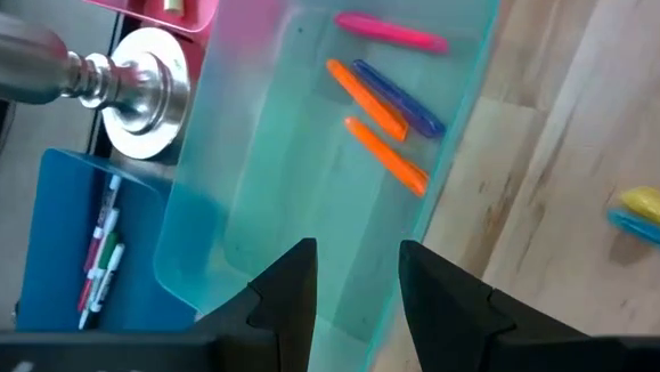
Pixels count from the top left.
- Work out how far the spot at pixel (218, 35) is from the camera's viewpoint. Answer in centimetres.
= 27
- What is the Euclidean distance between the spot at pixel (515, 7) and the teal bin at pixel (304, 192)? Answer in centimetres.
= 20
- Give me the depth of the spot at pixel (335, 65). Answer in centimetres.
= 28
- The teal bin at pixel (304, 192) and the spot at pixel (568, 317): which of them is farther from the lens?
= teal bin at pixel (304, 192)
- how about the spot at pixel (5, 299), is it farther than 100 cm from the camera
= yes
